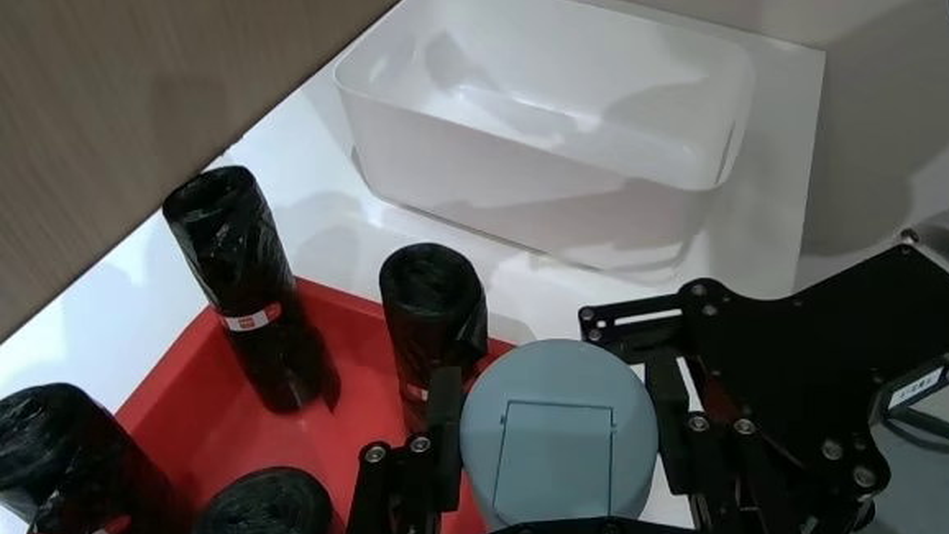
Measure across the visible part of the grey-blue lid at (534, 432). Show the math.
Actual size ≈ 4.8 cm
Edges: (462, 439), (655, 423)
Apparent size = √((655 − 462)² + (439 − 423)²) = 194 px
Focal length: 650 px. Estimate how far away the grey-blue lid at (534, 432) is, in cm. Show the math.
Depth = focal length × actual size ÷ apparent size = 650 × 4.8 ÷ 194 = 16.1 cm
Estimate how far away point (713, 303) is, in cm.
23.0
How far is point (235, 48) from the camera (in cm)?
55.5
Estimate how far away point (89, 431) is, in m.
0.248
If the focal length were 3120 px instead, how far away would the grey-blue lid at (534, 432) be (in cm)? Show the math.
Depth = focal length × actual size ÷ apparent size = 3120 × 4.8 ÷ 194 = 77.2 cm
